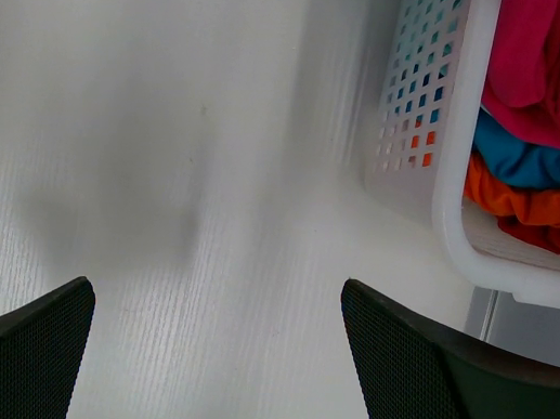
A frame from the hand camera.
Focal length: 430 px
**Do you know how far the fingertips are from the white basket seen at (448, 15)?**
Roughly 17.1 centimeters.

